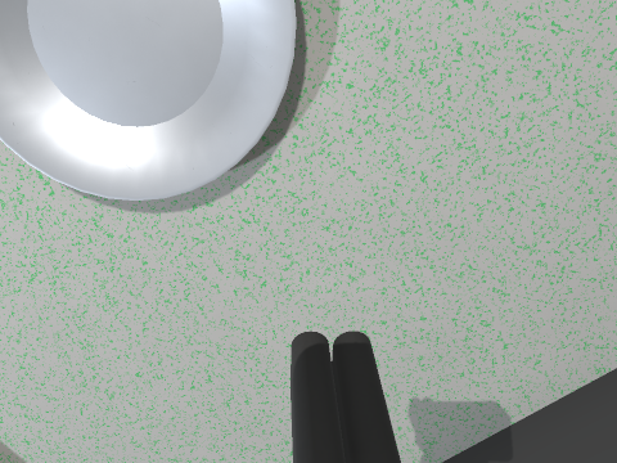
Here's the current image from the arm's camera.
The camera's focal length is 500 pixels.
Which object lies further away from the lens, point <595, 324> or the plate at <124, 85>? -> point <595, 324>
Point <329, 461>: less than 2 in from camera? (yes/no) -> no
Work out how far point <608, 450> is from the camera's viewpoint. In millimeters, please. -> 367 mm
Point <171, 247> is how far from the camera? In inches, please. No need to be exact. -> 15 in
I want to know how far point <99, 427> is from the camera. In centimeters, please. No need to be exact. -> 45 cm
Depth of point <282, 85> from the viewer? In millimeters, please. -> 316 mm
